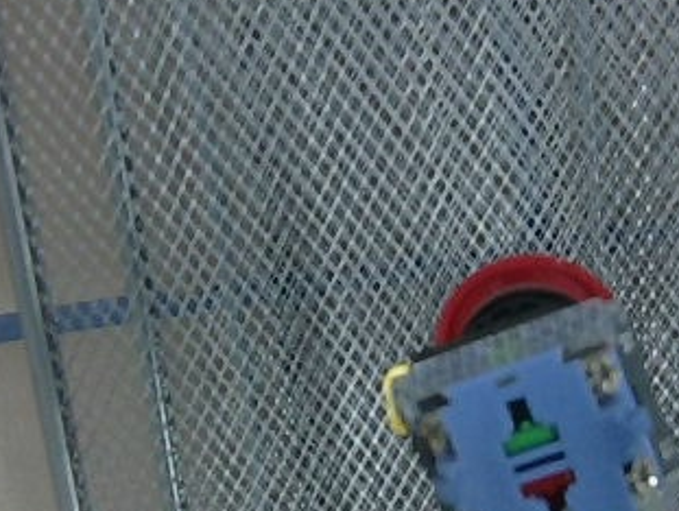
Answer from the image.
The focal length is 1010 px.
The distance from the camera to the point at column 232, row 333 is 35.7 cm.
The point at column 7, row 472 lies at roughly 37.8 cm from the camera.
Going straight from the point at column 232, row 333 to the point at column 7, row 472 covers 10.3 cm.
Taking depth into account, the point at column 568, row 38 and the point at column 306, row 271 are 11.4 cm apart.
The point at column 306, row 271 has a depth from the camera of 34.4 cm.
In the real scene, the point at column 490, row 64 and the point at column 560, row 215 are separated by 5.3 cm, point to point.
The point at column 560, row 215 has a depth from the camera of 32.7 cm.
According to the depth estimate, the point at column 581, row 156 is 32.4 cm from the camera.
